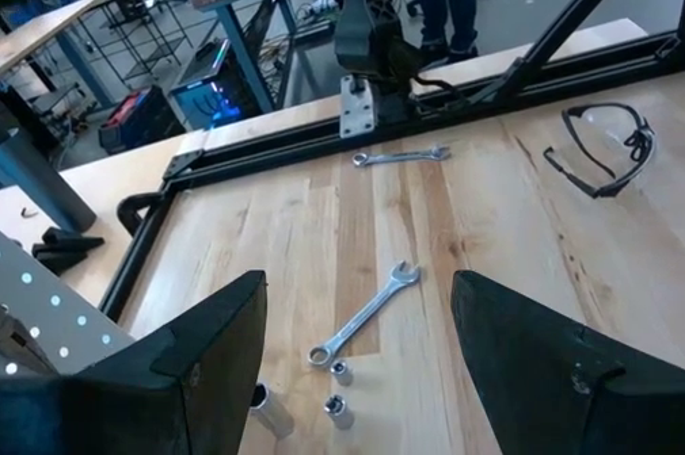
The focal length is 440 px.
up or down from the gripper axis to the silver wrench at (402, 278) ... down
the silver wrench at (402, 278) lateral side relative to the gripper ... right
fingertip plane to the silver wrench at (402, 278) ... 28.7 centimeters
